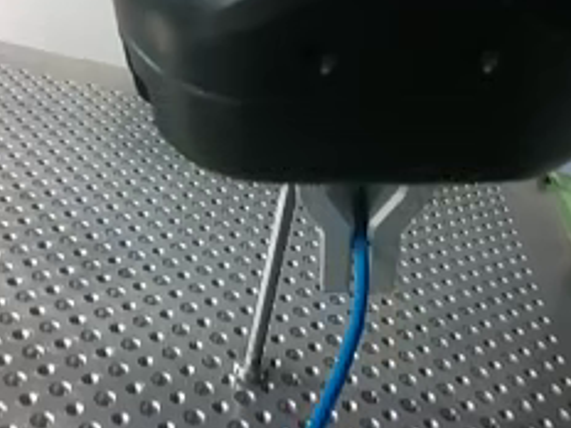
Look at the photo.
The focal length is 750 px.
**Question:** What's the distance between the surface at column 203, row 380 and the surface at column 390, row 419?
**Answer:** 92 mm

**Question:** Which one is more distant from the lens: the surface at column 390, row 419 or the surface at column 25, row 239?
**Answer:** the surface at column 25, row 239

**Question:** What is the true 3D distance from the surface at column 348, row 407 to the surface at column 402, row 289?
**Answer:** 118 mm

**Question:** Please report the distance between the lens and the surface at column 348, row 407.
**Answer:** 359 mm

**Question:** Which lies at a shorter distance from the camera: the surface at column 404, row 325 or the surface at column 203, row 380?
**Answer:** the surface at column 203, row 380

